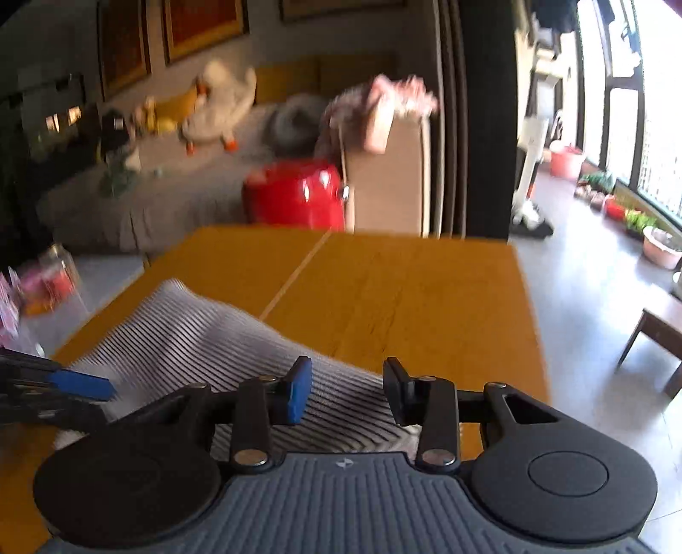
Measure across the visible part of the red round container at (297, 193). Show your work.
Physical span ≈ 23.2 cm
Opposite edges: (242, 188), (341, 196)
Span in the image = √((341 − 242)² + (196 − 188)²) = 99 px
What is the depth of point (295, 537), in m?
0.04
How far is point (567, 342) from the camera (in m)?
0.90
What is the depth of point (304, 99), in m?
1.27
